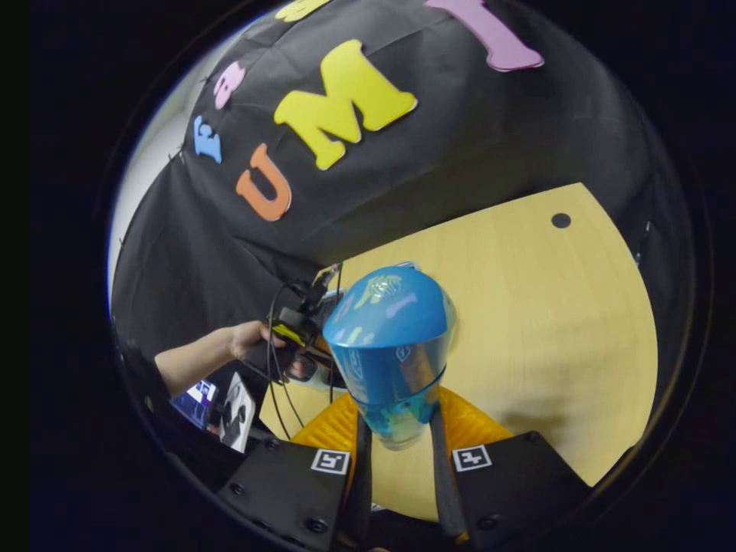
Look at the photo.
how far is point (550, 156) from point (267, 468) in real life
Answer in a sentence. I get 82.8 cm.
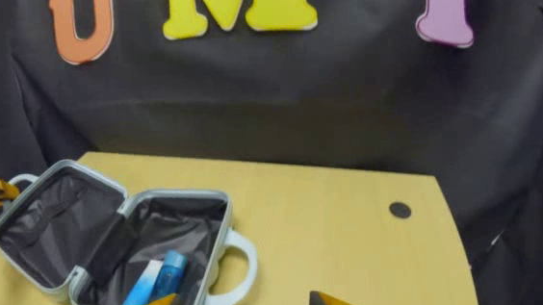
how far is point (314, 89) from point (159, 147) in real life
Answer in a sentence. I get 50.1 cm.
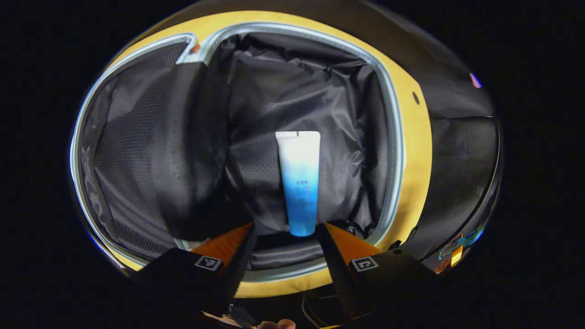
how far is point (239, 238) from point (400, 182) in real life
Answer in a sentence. I get 17.7 cm.
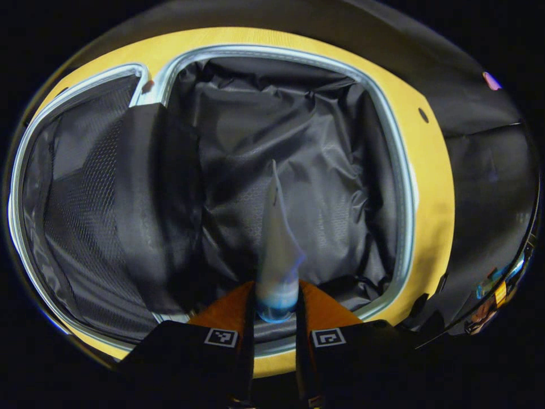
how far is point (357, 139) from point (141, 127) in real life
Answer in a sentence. I get 19.7 cm.
